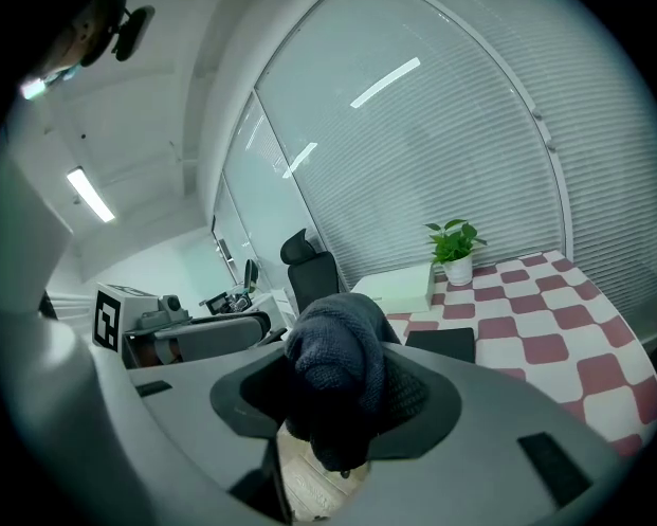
Prompt: Which one is more in the foreground, the bunched dark grey-blue knitted cloth near (x=334, y=373) or the spot at pixel (x=210, y=295)?
Response: bunched dark grey-blue knitted cloth near (x=334, y=373)

Prompt: Which one is more in the foreground, the spot at pixel (x=302, y=142) or the spot at pixel (x=433, y=185)?
Response: spot at pixel (x=433, y=185)

Prompt: Which one is more in the foreground, the spot at pixel (x=368, y=395) or the spot at pixel (x=220, y=296)?
Response: spot at pixel (x=368, y=395)

Prompt: Which one is more in the foreground, the spot at pixel (x=271, y=135) or the spot at pixel (x=258, y=280)?
Response: spot at pixel (x=271, y=135)

